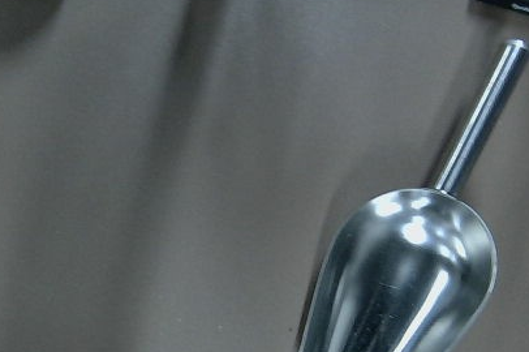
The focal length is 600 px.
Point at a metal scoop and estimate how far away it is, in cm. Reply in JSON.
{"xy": [408, 274], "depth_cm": 35.9}
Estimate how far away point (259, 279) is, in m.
0.391
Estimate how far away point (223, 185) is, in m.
0.389
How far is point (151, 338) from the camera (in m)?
0.389
